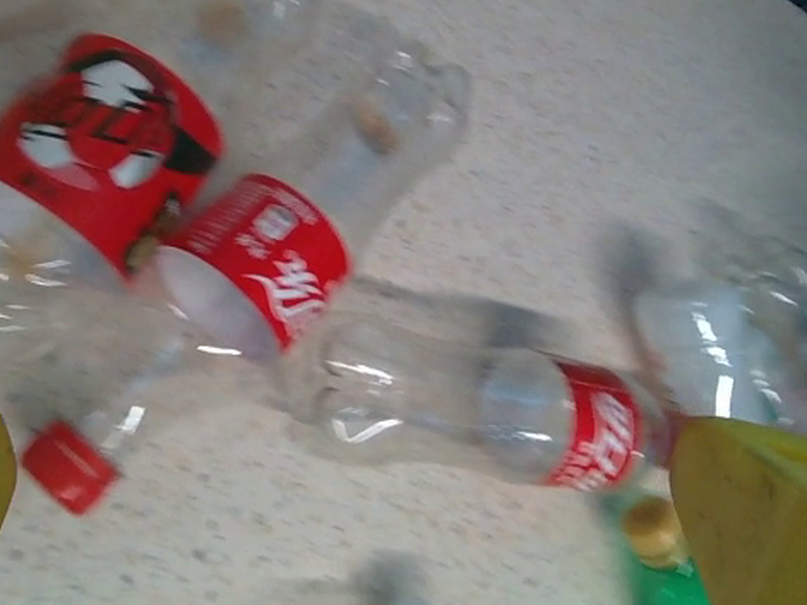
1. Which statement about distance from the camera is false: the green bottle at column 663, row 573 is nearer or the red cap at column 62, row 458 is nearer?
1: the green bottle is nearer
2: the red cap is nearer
1
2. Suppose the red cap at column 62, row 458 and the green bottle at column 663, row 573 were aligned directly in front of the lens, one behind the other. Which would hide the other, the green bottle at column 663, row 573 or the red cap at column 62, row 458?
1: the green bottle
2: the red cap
2
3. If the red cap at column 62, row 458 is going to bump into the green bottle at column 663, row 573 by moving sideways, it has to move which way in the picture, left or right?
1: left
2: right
2
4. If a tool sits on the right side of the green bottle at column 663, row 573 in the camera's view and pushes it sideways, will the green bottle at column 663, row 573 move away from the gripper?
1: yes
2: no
2
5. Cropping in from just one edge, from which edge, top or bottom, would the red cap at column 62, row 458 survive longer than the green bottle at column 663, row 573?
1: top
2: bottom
2
